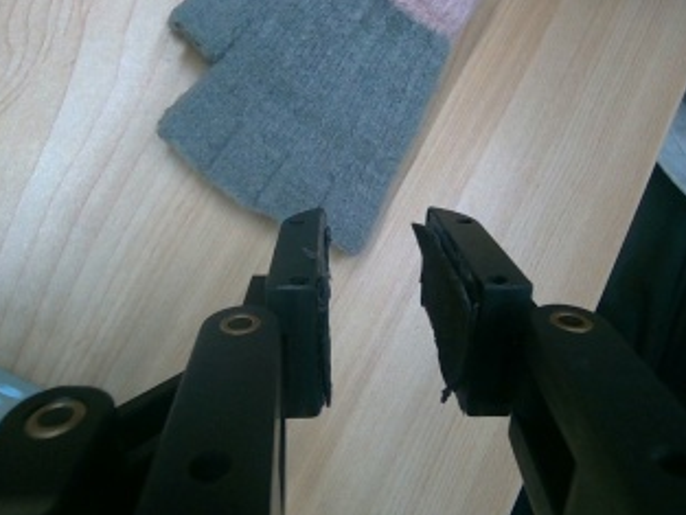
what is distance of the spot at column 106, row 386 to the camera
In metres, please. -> 0.176m, roughly.
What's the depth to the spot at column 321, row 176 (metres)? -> Maybe 0.199m.
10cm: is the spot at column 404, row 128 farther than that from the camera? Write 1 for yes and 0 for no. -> 1
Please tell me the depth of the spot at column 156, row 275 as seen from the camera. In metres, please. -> 0.184m from the camera.
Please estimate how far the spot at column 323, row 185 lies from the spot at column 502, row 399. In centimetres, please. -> Approximately 13.4cm.
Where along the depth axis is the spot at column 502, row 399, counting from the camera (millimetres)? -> Roughly 82mm from the viewpoint.
